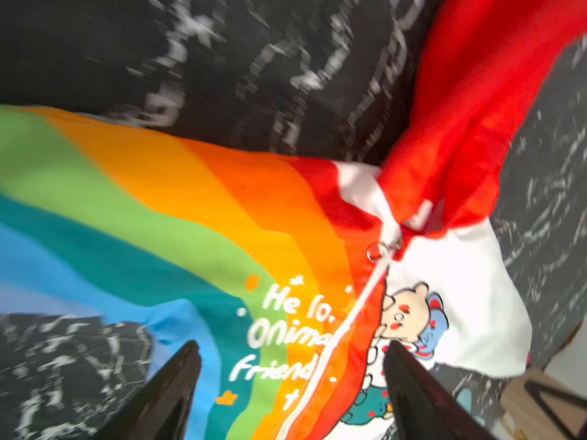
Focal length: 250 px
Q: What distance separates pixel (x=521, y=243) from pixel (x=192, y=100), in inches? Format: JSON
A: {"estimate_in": 17.6}
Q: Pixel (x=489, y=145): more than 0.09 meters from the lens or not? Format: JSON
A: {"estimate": true}
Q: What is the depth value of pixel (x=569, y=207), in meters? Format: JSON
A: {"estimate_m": 0.356}
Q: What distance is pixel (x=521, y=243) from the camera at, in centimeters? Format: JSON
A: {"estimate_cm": 34.9}
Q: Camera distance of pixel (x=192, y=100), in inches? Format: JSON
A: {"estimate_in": 6.5}
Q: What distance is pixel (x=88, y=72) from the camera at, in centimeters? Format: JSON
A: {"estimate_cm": 14.4}
